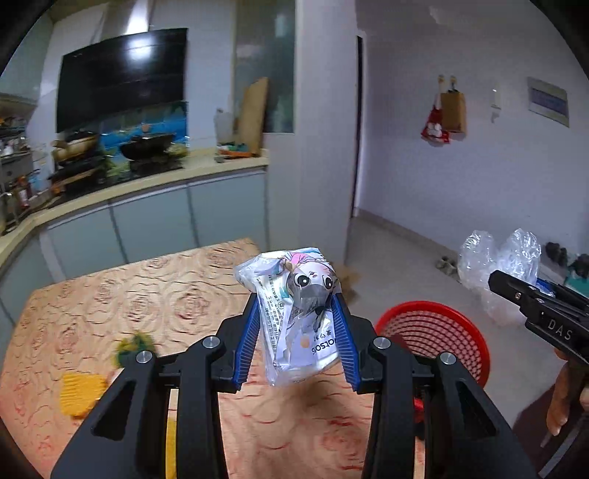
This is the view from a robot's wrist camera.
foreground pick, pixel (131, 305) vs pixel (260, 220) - pixel (131, 305)
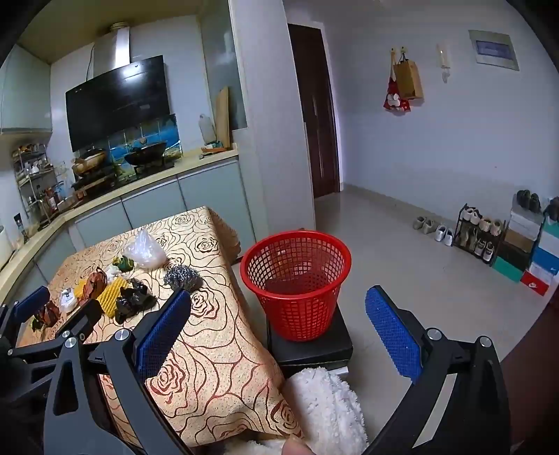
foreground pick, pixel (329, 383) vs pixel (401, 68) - pixel (329, 383)
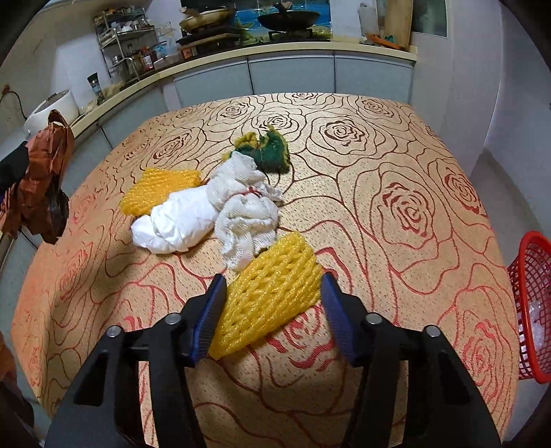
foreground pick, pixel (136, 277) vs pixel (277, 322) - pixel (277, 322)
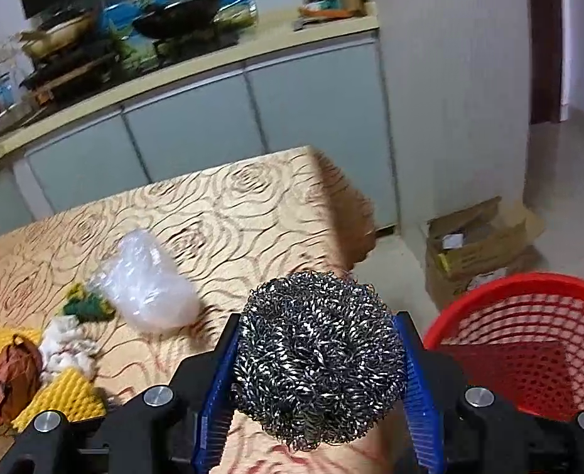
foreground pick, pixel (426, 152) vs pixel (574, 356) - pixel (574, 356)
